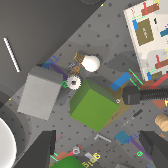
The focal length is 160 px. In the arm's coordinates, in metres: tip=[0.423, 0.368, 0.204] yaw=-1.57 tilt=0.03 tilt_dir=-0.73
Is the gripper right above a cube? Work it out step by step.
Cube: pixel (92, 105)
Spot straight below the gripper: (79, 72)
Gap right in the image ≈ 0.016 m
Gap up in the image ≈ -0.035 m
Image right, in the arm's axes = (cos(yaw), sin(yaw)) = (cos(-1.57), sin(-1.57)) = (0.001, -1.000)
Image up, in the arm's axes = (-sin(yaw), cos(yaw)) = (1.000, 0.001)
Move = gap right × image right + gap up × image up = 0.016 × (0.001, -1.000) + (-0.035) × (1.000, 0.001) = (-0.035, -0.016) m
Target = tip + move = (0.423, 0.368) + (-0.035, -0.016) = (0.388, 0.352) m
Distance to move = √((-0.035)² + (-0.016)²) = 0.038 m
Lined up (within 0.02 m)? 0.038 ≥ 0.02, so no
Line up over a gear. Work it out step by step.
Gear: pixel (75, 84)
Spot straight below the gripper: (79, 72)
Gap right in the image ≈ -0.008 m
Gap up in the image ≈ -0.019 m
Image right, in the arm's axes = (cos(yaw), sin(yaw)) = (cos(-1.57), sin(-1.57)) = (0.001, -1.000)
Image up, in the arm's axes = (-sin(yaw), cos(yaw)) = (1.000, 0.001)
Move = gap right × image right + gap up × image up = -0.008 × (0.001, -1.000) + (-0.019) × (1.000, 0.001) = (-0.019, 0.008) m
Target = tip + move = (0.423, 0.368) + (-0.019, 0.008) = (0.404, 0.376) m
Distance to move = √((-0.019)² + 0.008²) = 0.021 m
Lined up before the move (within 0.02 m)? 0.021 ≥ 0.02, so no
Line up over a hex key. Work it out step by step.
Hex key: pixel (102, 137)
Spot straight below the gripper: (79, 72)
Gap right in the image ≈ 0.048 m
Gap up in the image ≈ -0.130 m
Image right, in the arm's axes = (cos(yaw), sin(yaw)) = (cos(-1.57), sin(-1.57)) = (0.001, -1.000)
Image up, in the arm's axes = (-sin(yaw), cos(yaw)) = (1.000, 0.001)
Move = gap right × image right + gap up × image up = 0.048 × (0.001, -1.000) + (-0.130) × (1.000, 0.001) = (-0.130, -0.048) m
Target = tip + move = (0.423, 0.368) + (-0.130, -0.048) = (0.293, 0.320) m
Distance to move = √((-0.130)² + (-0.048)²) = 0.139 m
Lined up before the move (within 0.02 m)? 0.139 ≥ 0.02, so no
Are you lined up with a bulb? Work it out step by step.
Bulb: pixel (87, 61)
Spot straight below the gripper: (79, 72)
Gap right in the image ≈ 0.010 m
Gap up in the image ≈ 0.023 m
Image right, in the arm's axes = (cos(yaw), sin(yaw)) = (cos(-1.57), sin(-1.57)) = (0.001, -1.000)
Image up, in the arm's axes = (-sin(yaw), cos(yaw)) = (1.000, 0.001)
Move = gap right × image right + gap up × image up = 0.010 × (0.001, -1.000) + 0.023 × (1.000, 0.001) = (0.023, -0.010) m
Target = tip + move = (0.423, 0.368) + (0.023, -0.010) = (0.446, 0.358) m
Distance to move = √(0.023² + (-0.010)²) = 0.025 m
Lined up (within 0.02 m)? 0.025 ≥ 0.02, so no
